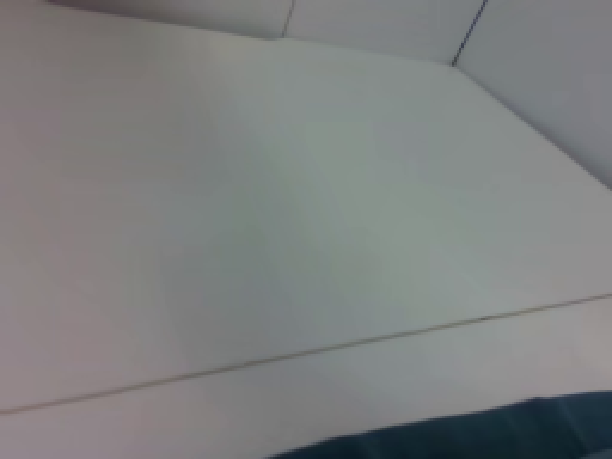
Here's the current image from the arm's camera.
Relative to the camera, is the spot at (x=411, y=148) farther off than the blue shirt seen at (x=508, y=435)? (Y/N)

Y

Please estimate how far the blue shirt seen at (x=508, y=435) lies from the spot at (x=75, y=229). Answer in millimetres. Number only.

353

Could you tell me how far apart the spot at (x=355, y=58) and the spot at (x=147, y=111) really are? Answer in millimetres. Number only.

472

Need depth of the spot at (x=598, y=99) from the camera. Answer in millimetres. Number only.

937

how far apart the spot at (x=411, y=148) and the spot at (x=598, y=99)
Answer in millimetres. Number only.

376

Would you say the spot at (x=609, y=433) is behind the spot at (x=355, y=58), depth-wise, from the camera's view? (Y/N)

N

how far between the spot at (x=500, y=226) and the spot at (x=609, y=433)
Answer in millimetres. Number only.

284

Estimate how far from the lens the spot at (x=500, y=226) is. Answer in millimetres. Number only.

683

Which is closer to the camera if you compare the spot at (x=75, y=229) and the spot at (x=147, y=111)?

spot at (x=75, y=229)

